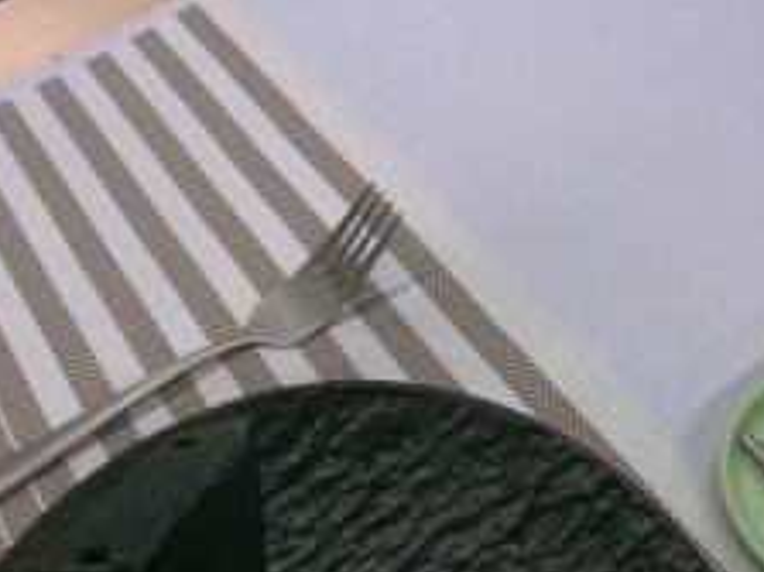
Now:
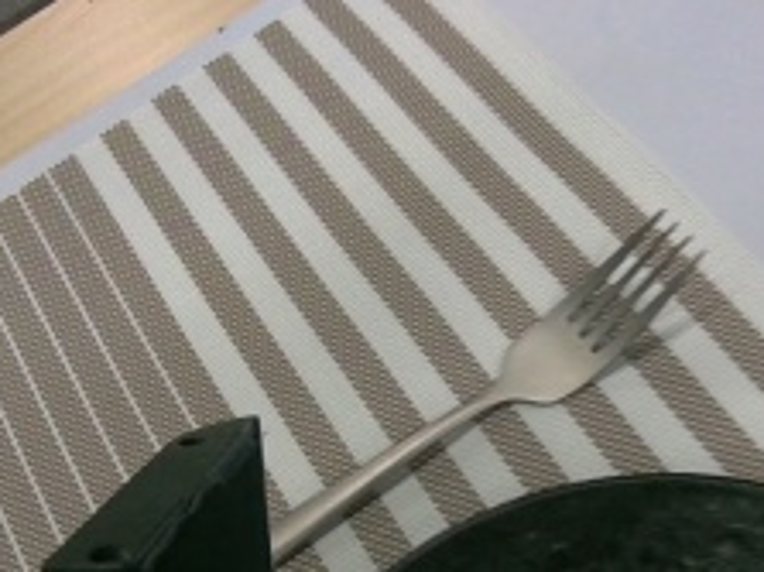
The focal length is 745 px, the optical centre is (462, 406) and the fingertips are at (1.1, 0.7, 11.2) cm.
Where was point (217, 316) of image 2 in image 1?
[14, 280]
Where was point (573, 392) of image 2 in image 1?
[307, 336]
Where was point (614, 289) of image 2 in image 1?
[344, 247]
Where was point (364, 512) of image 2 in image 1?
[112, 426]
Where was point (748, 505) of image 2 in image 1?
[421, 403]
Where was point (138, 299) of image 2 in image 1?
out of view
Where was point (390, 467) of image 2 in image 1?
[142, 394]
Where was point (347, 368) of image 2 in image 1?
[120, 319]
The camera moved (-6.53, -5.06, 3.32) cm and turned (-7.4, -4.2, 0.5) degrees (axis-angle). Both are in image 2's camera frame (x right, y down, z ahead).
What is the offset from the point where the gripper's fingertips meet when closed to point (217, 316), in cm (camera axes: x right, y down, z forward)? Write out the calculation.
Same point in image 1: (14, 280)
Lens distortion: small
Without the rotation = (14, 280) rotated by (7.4, 4.2, -0.5) degrees = (72, 189)
Shift in x = 72 - 217 = -145 px
Pixels from centre = 72 - 462 = -390 px
Depth = (focal length · move right - pixels from centre · move ahead) / shift = (745 · (-6.53) - (-390) · 3.32) / (-145) = (-4864.85 - (-1294.8)) / (-145) = -3570.05 / (-145) = 24.6 cm
Right of the camera = (x - centre x) · depth / focal length = (217 - 462) · 24.6 / 745 = -8.1 cm
Down from the camera = (y - centre y) · depth / focal length = (316 - 406) · 24.6 / 745 = -3.0 cm
Offset = (right, down, depth) - fingertips = (-8.1, -3.0, 24.6) - (1.1, 0.7, 11.2) = (-9.2, -3.7, 13.4) cm
Would closing now pinch that exact spot? no
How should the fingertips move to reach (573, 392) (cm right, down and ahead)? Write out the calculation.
Same point in image 1: (307, 336)
Lens distortion: small
Without the rotation = (307, 336) rotated by (7.4, 4.2, -0.5) degrees = (360, 240)
Shift in x = 360 - 573 = -213 px
Pixels from centre = 360 - 462 = -102 px
Depth = (focal length · move right - pixels from centre · move ahead) / shift = (745 · (-6.53) - (-102) · 3.32) / (-213) = (-4864.85 - (-338.64)) / (-213) = -4526.21 / (-213) = 21.2 cm
Right of the camera = (x - centre x) · depth / focal length = (573 - 462) · 21.2 / 745 = 3.2 cm
Down from the camera = (y - centre y) · depth / focal length = (392 - 406) · 21.2 / 745 = -0.4 cm
Offset = (right, down, depth) - fingertips = (3.2, -0.4, 21.2) - (1.1, 0.7, 11.2) = (2.1, -1.1, 10.0) cm
Would closing now pinch that exact spot? no
